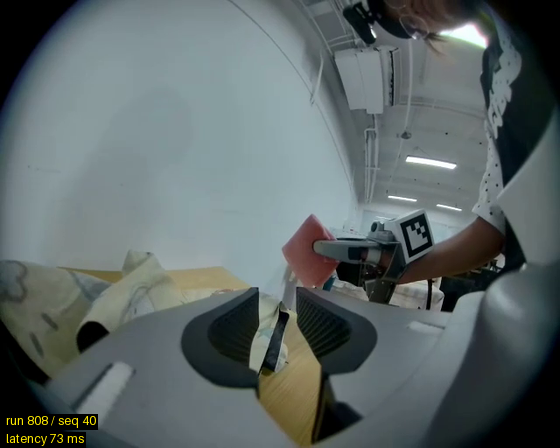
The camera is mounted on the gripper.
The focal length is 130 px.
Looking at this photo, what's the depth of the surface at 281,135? About 67.4 cm
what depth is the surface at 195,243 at About 42.3 cm
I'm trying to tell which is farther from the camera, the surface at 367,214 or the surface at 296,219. The surface at 367,214
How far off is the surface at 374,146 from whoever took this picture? About 202.0 cm
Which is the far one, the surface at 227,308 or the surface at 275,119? The surface at 275,119
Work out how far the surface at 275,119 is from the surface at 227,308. About 82.4 cm
